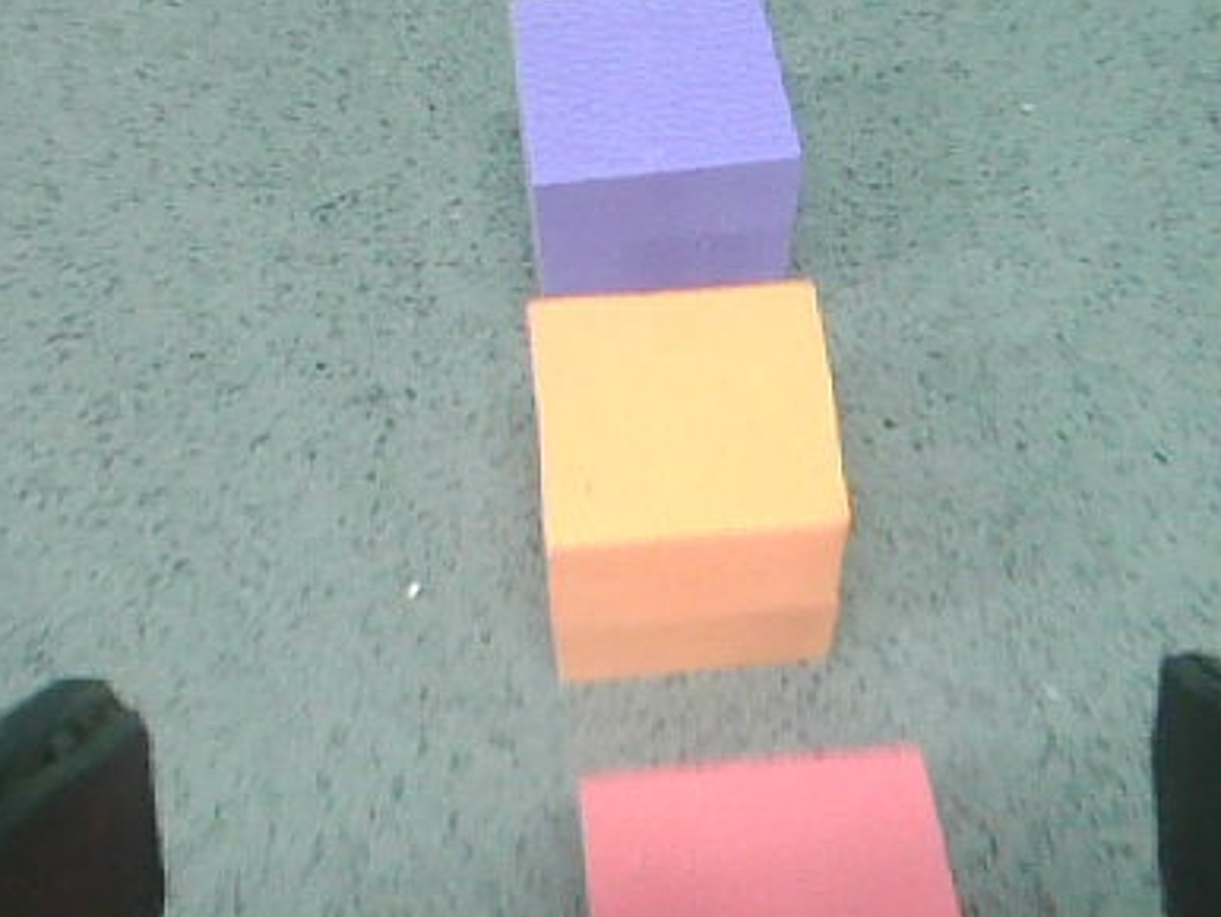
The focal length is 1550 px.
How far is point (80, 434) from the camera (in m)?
0.369
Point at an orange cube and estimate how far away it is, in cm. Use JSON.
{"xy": [691, 444], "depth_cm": 29.6}
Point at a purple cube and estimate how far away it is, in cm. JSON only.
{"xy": [656, 118], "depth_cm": 34.6}
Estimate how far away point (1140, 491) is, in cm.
36.2
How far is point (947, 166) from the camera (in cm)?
41.8
